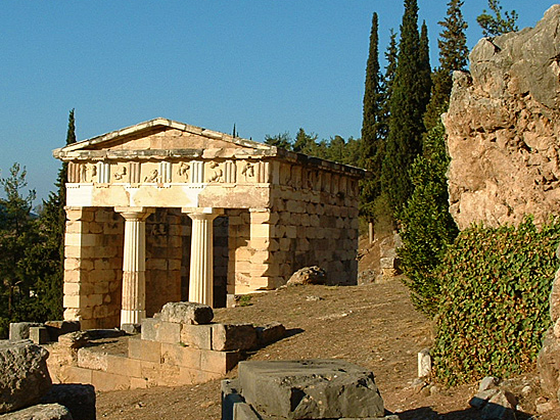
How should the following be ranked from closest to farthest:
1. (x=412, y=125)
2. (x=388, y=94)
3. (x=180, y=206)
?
(x=180, y=206)
(x=412, y=125)
(x=388, y=94)

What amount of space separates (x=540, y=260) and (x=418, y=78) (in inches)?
927

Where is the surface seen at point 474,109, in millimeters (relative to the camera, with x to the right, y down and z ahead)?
(2269, -1167, 9022)

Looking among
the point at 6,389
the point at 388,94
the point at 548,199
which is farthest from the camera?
the point at 388,94

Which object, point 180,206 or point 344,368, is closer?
point 344,368

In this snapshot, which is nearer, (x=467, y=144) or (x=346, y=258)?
(x=467, y=144)

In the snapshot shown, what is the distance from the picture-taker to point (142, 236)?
67.1 feet

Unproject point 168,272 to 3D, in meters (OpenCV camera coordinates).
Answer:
(-3.38, 1.89, 23.13)

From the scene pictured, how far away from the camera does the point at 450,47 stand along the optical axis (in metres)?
34.2

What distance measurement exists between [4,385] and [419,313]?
836 cm

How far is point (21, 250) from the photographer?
3241 cm

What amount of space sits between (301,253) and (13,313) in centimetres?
1485

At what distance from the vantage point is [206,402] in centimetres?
1098

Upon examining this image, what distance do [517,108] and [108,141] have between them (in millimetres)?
14207

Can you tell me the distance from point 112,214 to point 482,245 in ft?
49.9

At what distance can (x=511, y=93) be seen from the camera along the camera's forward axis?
28.2ft

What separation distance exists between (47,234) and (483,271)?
29.9m

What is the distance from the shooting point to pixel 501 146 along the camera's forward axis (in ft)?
29.3

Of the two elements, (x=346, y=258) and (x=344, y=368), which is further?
(x=346, y=258)

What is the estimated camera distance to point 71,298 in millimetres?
20989

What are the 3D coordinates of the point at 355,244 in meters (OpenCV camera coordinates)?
(2.41, 1.12, 24.68)

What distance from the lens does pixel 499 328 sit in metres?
8.33

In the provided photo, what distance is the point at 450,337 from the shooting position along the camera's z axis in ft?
28.9
